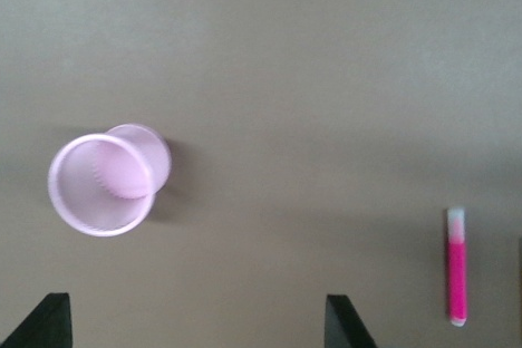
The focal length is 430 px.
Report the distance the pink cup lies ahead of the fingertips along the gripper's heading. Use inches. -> Approximately 11.9 inches
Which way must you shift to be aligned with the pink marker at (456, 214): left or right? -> Right
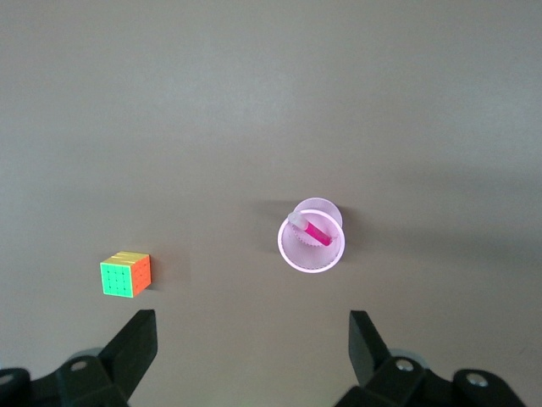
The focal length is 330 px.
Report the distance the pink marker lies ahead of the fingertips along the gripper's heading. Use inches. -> Approximately 10.5 inches
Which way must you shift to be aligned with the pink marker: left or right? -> Right
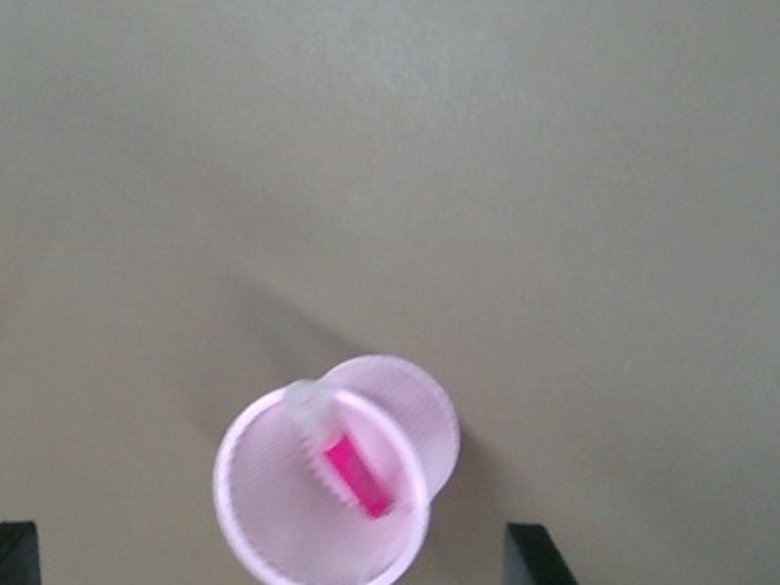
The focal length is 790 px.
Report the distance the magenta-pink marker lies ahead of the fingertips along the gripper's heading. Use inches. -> Approximately 5.7 inches
